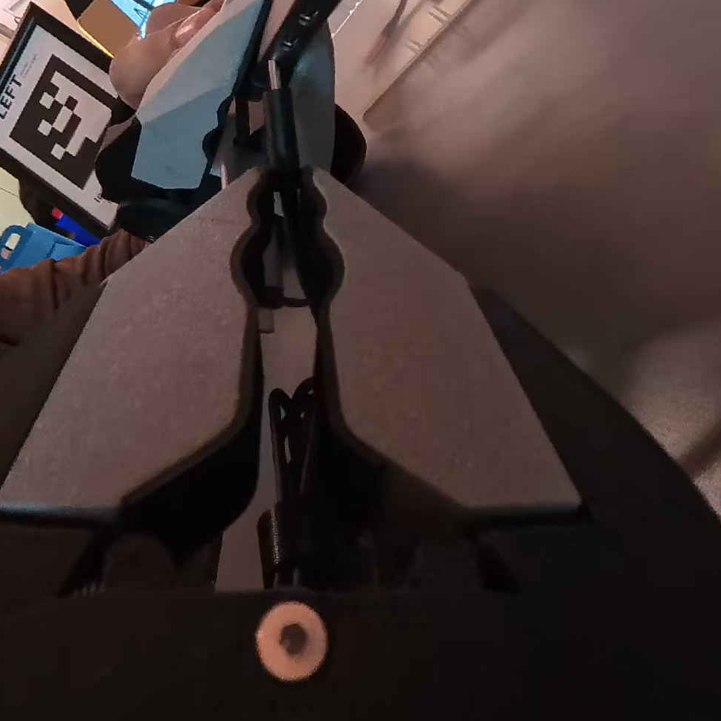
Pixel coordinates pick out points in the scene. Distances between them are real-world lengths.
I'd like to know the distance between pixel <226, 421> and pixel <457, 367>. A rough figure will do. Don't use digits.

Three centimetres

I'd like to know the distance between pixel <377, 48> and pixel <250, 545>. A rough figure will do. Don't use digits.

Thirty-two centimetres

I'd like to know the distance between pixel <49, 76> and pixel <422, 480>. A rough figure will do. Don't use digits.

Ninety-seven centimetres

